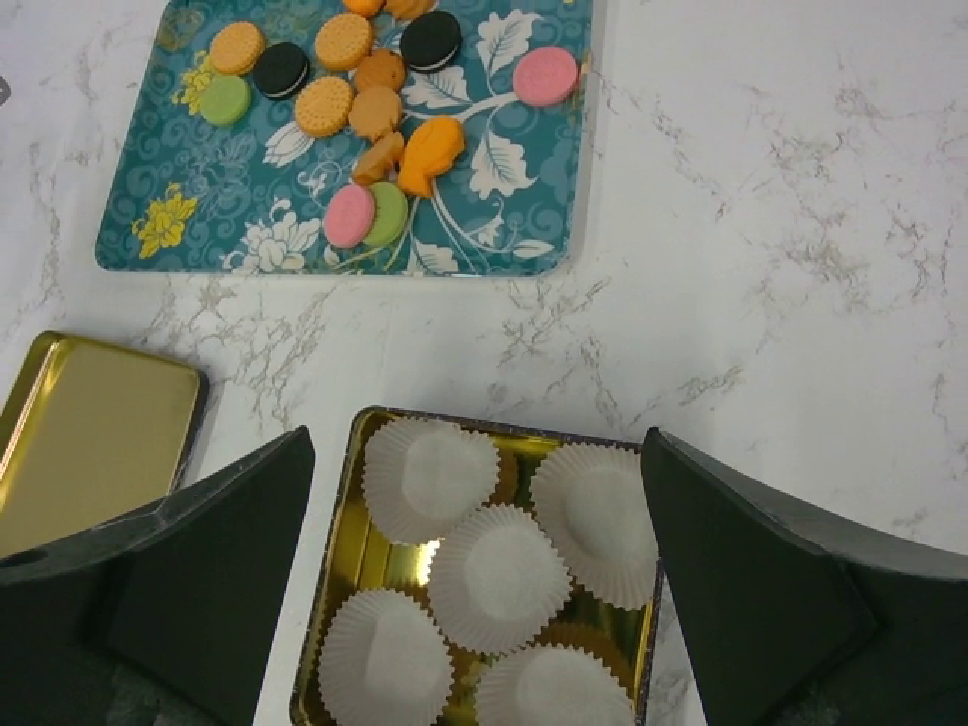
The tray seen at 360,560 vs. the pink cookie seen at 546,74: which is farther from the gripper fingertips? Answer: The pink cookie
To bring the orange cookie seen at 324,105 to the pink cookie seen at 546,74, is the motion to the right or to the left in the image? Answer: Right
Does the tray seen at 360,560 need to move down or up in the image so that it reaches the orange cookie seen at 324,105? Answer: Up
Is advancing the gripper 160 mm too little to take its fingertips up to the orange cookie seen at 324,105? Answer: Yes
